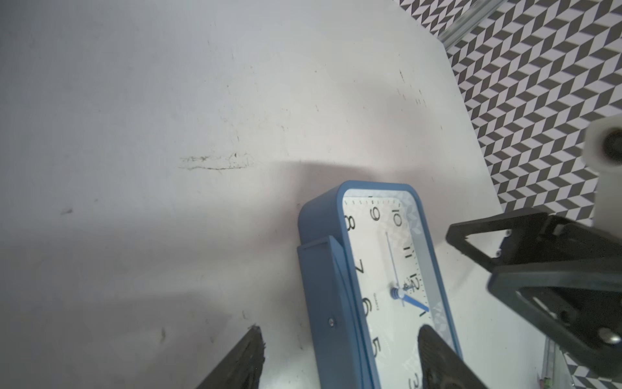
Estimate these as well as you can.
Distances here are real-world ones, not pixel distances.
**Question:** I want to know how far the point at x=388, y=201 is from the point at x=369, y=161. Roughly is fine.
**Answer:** 6 cm.

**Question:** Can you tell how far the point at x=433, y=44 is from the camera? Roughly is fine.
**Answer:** 57 cm.

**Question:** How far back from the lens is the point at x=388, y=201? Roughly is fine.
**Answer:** 18 cm.

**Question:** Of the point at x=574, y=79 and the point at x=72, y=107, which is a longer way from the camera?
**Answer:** The point at x=574, y=79.

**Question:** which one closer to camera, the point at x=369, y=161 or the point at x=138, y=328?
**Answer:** The point at x=138, y=328.

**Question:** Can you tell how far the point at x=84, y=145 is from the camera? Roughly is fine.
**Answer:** 10 cm.

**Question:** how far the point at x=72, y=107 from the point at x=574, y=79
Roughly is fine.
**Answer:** 79 cm.

